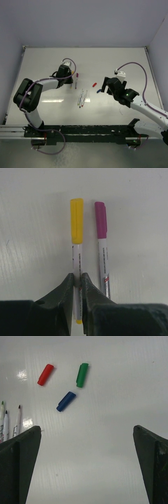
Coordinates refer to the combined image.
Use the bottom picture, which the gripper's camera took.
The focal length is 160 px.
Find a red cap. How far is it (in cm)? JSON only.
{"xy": [45, 375], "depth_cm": 28.3}
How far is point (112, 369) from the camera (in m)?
0.270
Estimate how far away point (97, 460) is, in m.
0.277
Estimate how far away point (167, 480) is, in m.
0.087
